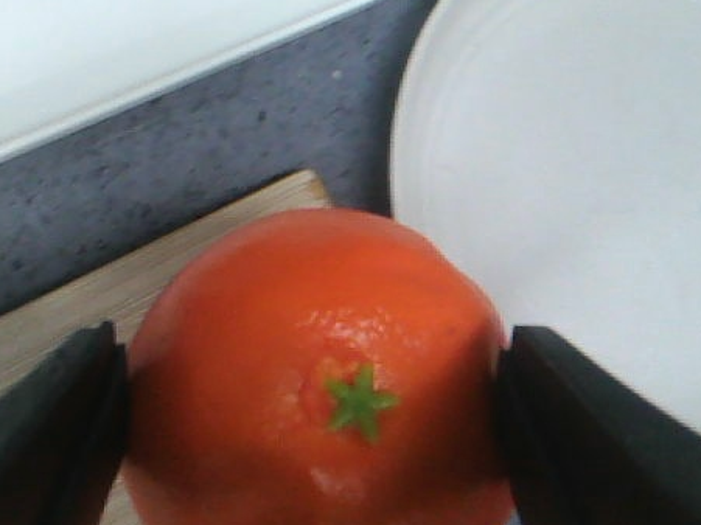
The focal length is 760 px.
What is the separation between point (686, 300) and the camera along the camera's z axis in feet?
0.845

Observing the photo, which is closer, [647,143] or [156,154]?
[156,154]

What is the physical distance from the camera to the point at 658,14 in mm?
269

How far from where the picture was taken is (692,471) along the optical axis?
7.8 cm

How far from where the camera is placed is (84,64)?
0.717ft

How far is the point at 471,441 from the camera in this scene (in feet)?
0.367

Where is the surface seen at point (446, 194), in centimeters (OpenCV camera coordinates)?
(3.0, -2.1, 24.1)

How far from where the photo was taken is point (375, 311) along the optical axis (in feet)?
0.354

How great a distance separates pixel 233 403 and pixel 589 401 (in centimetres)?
4.5

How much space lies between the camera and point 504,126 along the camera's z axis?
0.251m

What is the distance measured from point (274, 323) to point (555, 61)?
7.41 inches

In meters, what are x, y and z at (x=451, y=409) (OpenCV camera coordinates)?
(0.014, 0.020, 0.109)

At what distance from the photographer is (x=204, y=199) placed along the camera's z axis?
0.224 meters

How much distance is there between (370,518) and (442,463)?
12 mm

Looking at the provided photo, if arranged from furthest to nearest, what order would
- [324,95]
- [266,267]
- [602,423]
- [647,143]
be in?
1. [647,143]
2. [324,95]
3. [266,267]
4. [602,423]

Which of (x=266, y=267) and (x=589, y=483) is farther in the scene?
(x=266, y=267)

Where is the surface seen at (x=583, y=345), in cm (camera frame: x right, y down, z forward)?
(7.3, 2.6, 24.6)

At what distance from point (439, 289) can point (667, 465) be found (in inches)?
1.70

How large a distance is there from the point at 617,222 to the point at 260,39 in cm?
13.1

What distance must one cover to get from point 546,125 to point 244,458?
18.6 centimetres

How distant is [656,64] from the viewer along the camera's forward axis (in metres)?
0.268

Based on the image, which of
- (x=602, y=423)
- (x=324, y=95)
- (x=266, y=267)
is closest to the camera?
(x=602, y=423)
